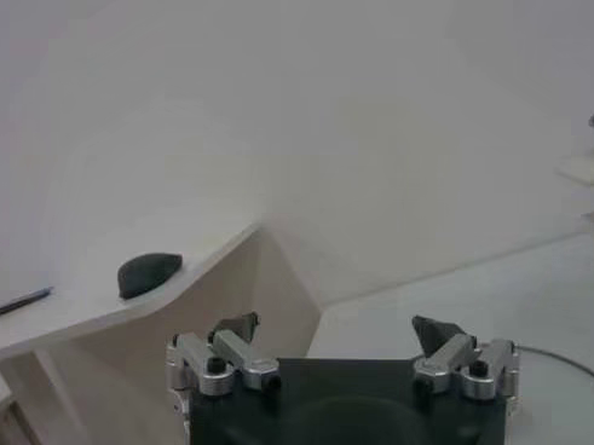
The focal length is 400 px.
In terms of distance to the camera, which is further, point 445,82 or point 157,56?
point 157,56

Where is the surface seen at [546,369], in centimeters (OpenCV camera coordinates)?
(25.9, 15.3, 39.4)

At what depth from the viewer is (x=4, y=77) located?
30.62 inches

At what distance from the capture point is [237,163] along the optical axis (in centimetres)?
72.9

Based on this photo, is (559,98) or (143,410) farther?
(143,410)

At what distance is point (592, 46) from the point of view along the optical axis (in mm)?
554

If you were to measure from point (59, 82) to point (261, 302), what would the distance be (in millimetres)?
559

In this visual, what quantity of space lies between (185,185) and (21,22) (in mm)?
403

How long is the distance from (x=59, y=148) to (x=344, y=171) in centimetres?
55.9

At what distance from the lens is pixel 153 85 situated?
28.33 inches

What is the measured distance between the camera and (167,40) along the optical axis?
0.69 metres

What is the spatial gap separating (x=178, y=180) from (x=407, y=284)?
1.533ft

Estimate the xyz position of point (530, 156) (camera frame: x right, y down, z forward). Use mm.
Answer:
(376, -106, 616)

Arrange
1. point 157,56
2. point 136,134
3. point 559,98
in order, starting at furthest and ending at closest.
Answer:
point 136,134 > point 157,56 > point 559,98

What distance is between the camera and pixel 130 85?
0.73 m

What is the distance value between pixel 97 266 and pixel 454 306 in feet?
2.36

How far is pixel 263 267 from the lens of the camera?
0.78m

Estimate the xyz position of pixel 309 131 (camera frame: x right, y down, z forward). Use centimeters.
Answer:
(2.2, -15.6, 68.2)

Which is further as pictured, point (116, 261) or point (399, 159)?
point (116, 261)

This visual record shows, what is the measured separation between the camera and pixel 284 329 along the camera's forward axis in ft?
2.67

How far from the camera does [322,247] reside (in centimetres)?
74.1

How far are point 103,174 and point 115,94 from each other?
0.16 m

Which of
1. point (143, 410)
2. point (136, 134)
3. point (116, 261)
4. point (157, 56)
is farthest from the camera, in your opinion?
point (143, 410)
